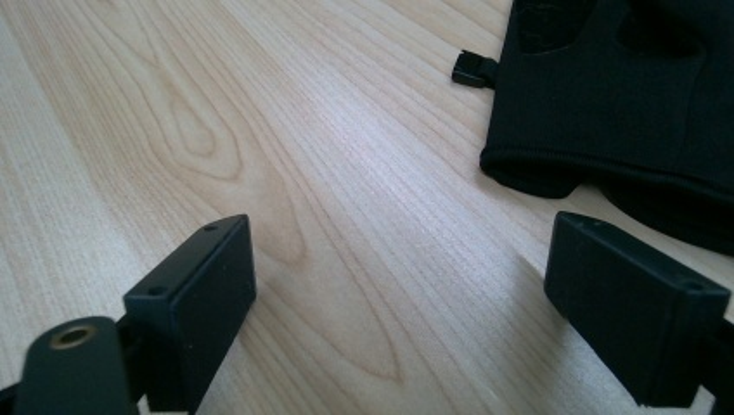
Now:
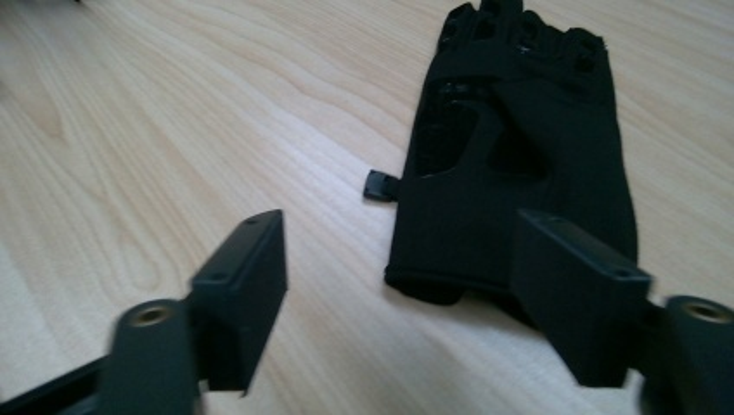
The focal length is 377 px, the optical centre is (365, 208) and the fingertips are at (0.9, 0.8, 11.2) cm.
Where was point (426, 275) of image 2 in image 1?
[540, 154]
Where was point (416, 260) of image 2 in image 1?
[522, 137]
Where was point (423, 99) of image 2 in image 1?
out of view
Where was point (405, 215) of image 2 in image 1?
[507, 94]
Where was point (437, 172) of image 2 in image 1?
[547, 50]
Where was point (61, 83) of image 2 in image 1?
out of view
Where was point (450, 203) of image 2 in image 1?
[567, 81]
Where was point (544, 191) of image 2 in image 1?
[695, 69]
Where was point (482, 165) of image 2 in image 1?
[609, 40]
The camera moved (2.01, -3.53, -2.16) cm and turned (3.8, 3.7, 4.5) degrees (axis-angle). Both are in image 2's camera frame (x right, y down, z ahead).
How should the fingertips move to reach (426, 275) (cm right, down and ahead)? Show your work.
Match in image 1: (540, 154)
Lens distortion: small
Corrected for the turn = (540, 154) rotated by (-3.8, -3.7, -4.5) degrees = (506, 168)
Parallax in y = 168 − 275 = -107 px
Pixels from centre = 168 − 208 = -40 px
Depth = (focal length × move down − pixels from centre × move ahead) ÷ parallax = (377 × (-3.53) − (-40) × (-2.16)) ÷ (-107) = (-1330.81 − 86.4) ÷ (-107) = -1417.21 ÷ (-107) = 13.2 cm
Right of the camera = (x − centre x) × depth ÷ focal length = (426 − 365) × 13.2 ÷ 377 = 2.1 cm
Down from the camera = (y − centre y) × depth ÷ focal length = (275 − 208) × 13.2 ÷ 377 = 2.3 cm
Offset = (right, down, depth) − fingertips = (2.1, 2.3, 13.2) − (0.9, 0.8, 11.2) = (1.2, 1.5, 2.0) cm
Is that point where the fingertips would close? no
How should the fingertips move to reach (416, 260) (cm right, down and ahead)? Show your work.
Match in image 1: (522, 137)
Lens distortion: small
Corrected for the turn = (522, 137) rotated by (-3.8, -3.7, -4.5) degrees = (488, 153)
Parallax in y = 153 − 260 = -107 px
Pixels from centre = 153 − 208 = -55 px
Depth = (focal length × move down − pixels from centre × move ahead) ÷ parallax = (377 × (-3.53) − (-55) × (-2.16)) ÷ (-107) = (-1330.81 − 118.8) ÷ (-107) = -1449.61 ÷ (-107) = 13.5 cm
Right of the camera = (x − centre x) × depth ÷ focal length = (416 − 365) × 13.5 ÷ 377 = 1.8 cm
Down from the camera = (y − centre y) × depth ÷ focal length = (260 − 208) × 13.5 ÷ 377 = 1.9 cm
Offset = (right, down, depth) − fingertips = (1.8, 1.9, 13.5) − (0.9, 0.8, 11.2) = (0.9, 1.1, 2.3) cm
Is that point where the fingertips would close? no
